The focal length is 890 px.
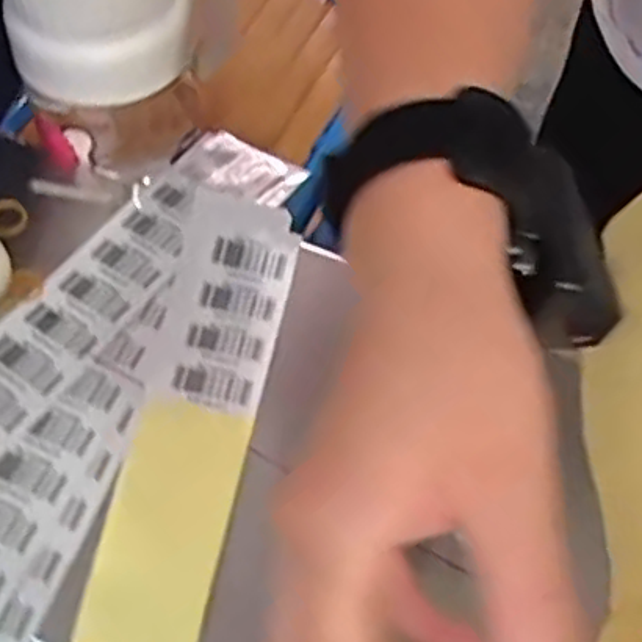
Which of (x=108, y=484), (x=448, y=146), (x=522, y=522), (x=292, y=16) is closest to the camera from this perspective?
(x=522, y=522)

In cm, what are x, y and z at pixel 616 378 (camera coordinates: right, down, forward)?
(9.8, 2.0, 30.7)

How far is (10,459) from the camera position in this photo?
39.2 centimetres

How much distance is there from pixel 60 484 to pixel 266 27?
40.9 cm

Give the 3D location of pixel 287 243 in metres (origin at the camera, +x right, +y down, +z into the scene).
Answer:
(-0.019, -0.040, 0.467)

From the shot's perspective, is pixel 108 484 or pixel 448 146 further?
pixel 108 484

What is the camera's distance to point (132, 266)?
458 millimetres

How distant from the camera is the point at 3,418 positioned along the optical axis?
40.2 cm

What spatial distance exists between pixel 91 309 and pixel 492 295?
0.25 metres

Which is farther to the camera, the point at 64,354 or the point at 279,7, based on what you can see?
the point at 279,7

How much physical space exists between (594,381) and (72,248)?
27.6 centimetres

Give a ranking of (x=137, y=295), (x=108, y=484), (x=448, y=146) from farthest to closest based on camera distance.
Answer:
1. (x=137, y=295)
2. (x=108, y=484)
3. (x=448, y=146)

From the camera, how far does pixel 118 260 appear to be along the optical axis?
461 millimetres

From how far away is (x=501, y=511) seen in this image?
0.22m

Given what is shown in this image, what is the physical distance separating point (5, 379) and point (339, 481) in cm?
23.8

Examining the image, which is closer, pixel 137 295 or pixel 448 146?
pixel 448 146

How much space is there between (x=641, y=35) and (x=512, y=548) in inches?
13.51

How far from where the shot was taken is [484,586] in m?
0.22

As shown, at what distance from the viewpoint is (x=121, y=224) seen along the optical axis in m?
0.47

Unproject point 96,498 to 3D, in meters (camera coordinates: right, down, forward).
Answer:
(-0.101, 0.080, 0.387)

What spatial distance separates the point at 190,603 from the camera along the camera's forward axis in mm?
367

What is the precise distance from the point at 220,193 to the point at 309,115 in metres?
0.14

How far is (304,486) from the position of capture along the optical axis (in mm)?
236
